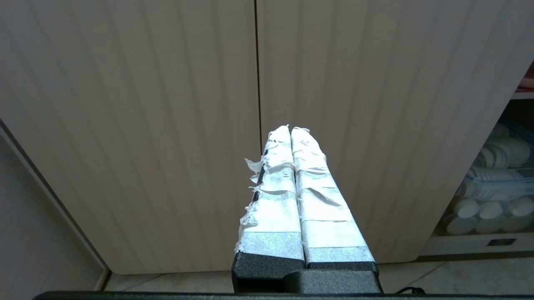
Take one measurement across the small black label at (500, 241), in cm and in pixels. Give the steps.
Actual size: about 6.8 cm
Endpoints: (488, 242), (514, 241)
Size in pixels = sqrt((514 - 488)^2 + (242 - 241)^2) = 26 px
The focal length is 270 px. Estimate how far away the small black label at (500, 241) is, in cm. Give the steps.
Distance = focal length * actual size / size in pixels = 270 * 6.8 / 26 = 70.6 cm
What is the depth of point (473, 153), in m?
0.52
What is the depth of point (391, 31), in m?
0.37
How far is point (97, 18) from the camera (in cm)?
35.0
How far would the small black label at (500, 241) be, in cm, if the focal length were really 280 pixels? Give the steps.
Distance = focal length * actual size / size in pixels = 280 * 6.8 / 26 = 73.2 cm
